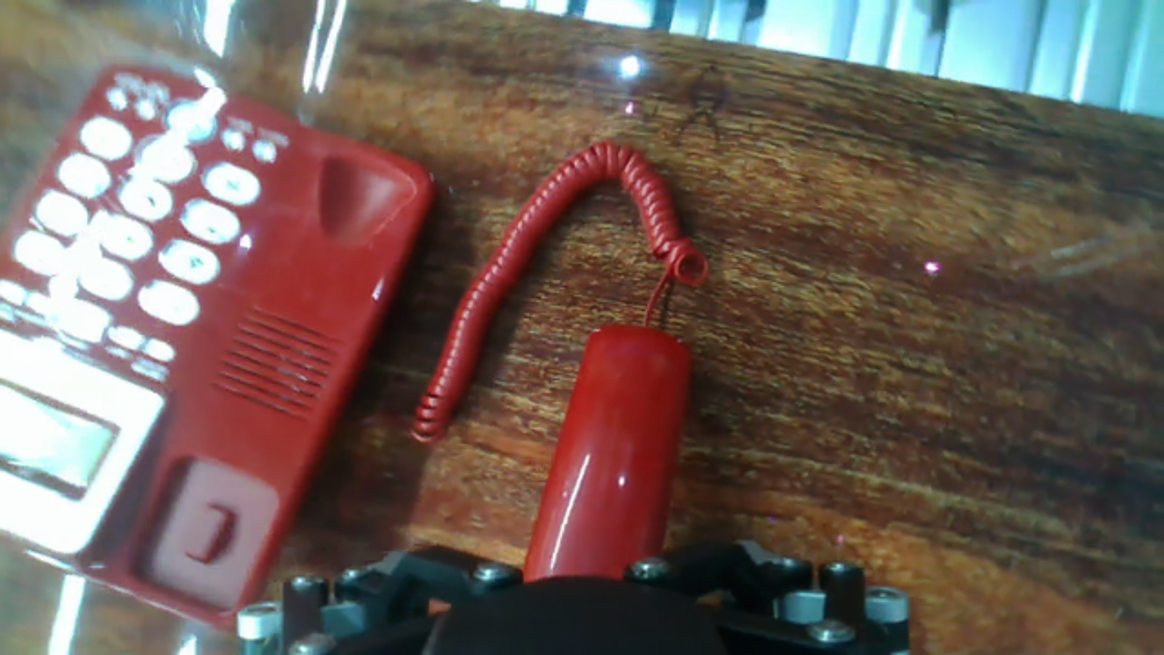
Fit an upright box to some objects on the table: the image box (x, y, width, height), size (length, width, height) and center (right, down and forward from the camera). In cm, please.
- red coiled cord: [413, 142, 294, 300]; [14.5, 7.3, 1.6]; [-2.4, -1.8, 35.8] cm

